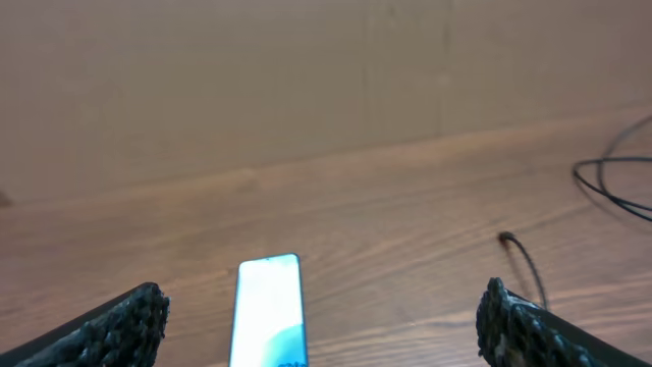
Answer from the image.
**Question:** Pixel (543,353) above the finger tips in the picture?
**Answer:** no

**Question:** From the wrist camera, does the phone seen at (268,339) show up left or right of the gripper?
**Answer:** left

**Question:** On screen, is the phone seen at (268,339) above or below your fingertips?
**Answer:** below

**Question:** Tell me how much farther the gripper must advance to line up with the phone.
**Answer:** about 155 mm

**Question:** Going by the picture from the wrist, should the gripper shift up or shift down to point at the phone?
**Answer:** down

